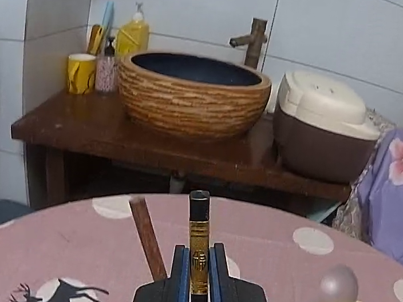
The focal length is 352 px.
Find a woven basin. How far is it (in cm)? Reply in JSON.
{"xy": [193, 94], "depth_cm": 71.9}
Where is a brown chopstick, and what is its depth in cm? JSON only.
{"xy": [147, 239], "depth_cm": 16.1}
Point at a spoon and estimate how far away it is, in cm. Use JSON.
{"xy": [339, 288], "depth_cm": 21.1}
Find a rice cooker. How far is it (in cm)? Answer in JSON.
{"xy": [325, 125], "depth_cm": 66.9}
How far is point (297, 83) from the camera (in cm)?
72.8
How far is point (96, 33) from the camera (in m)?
1.026
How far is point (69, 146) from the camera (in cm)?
75.3
